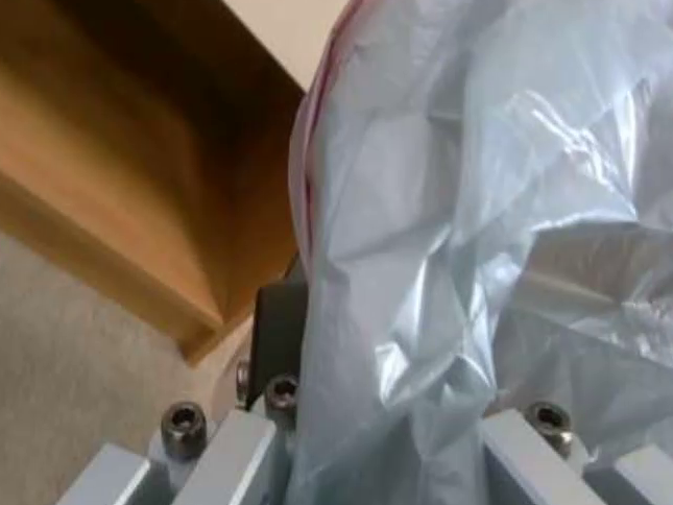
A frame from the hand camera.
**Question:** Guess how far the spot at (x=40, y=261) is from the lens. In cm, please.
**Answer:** 44.2 centimeters.

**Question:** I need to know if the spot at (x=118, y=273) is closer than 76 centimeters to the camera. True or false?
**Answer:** True.

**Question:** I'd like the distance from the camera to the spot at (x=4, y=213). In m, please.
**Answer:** 0.411 meters.

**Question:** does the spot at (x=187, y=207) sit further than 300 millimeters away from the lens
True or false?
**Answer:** True.

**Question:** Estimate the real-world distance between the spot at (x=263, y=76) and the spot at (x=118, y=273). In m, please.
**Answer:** 0.304 meters.

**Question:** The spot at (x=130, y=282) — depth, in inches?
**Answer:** 18.8 inches.

